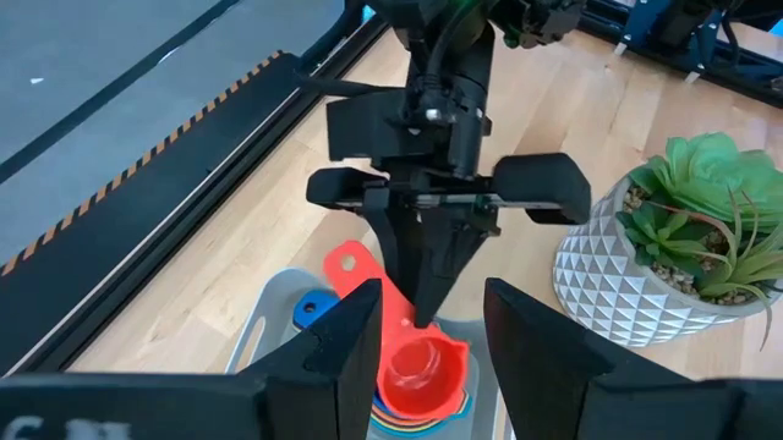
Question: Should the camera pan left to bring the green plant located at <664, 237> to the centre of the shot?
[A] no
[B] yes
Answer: A

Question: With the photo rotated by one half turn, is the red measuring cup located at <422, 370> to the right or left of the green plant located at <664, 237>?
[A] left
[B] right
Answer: B

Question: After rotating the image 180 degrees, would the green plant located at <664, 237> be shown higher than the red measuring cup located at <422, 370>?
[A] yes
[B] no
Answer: B

